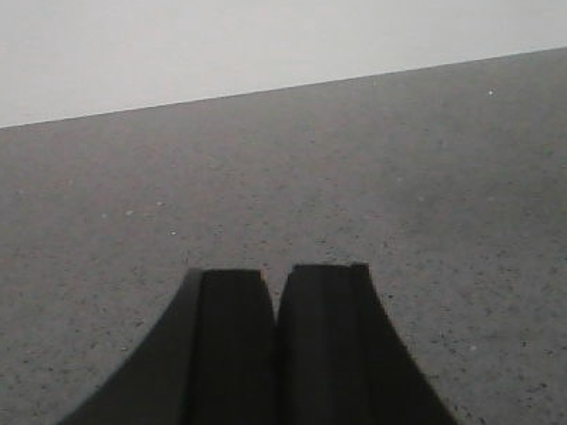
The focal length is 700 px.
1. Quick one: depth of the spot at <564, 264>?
36.2 cm, roughly.
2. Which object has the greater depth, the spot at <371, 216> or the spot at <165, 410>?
the spot at <371, 216>
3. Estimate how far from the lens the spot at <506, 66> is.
Roughly 69.6 cm.
